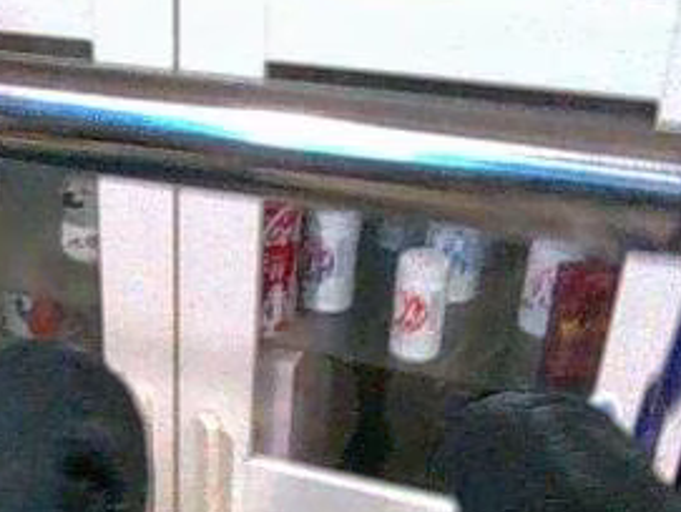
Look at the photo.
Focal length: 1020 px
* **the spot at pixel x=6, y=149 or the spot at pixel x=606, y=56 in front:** spot at pixel x=6, y=149
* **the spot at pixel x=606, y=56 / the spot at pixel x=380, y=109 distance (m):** 0.475
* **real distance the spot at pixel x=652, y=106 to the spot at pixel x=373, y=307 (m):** 0.302
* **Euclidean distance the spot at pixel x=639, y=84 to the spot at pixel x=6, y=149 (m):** 0.497
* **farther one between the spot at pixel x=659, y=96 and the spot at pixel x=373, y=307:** spot at pixel x=373, y=307
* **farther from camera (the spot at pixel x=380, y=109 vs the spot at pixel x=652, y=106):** spot at pixel x=652, y=106
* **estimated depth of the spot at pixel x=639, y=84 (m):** 0.624
